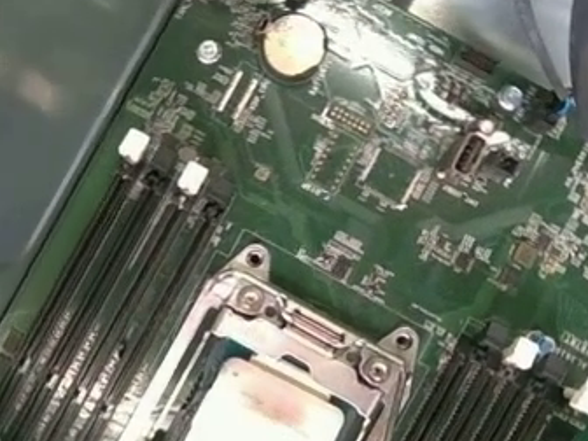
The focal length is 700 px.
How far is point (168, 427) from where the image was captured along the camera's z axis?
219 mm

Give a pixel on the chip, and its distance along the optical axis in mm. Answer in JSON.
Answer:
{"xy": [266, 422], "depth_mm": 217}

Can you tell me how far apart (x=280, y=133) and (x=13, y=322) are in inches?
4.23

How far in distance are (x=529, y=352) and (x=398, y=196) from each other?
0.206 feet

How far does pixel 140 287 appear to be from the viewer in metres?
0.221

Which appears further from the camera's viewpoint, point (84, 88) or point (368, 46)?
point (368, 46)

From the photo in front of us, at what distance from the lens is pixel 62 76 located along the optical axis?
169mm

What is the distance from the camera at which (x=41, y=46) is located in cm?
14.8

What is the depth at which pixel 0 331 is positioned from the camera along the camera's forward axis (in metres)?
0.218

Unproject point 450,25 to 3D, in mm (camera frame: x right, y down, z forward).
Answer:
(55, -68, 250)

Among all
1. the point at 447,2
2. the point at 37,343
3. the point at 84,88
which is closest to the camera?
the point at 84,88

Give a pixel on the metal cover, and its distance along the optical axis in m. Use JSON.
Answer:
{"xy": [284, 308], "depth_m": 0.222}

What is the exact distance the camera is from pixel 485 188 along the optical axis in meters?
0.235

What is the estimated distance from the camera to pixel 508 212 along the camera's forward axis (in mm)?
236

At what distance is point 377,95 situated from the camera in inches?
9.18

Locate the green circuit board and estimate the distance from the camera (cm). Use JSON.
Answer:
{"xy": [378, 186], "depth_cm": 23.2}

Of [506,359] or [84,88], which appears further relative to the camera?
[506,359]

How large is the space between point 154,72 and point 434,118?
9.3cm

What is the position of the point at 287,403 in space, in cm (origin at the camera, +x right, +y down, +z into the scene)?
(-0.2, 5.8, 21.8)

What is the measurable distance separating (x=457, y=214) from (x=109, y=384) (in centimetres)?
12.6

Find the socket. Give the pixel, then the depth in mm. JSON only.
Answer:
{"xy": [200, 375], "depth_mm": 221}
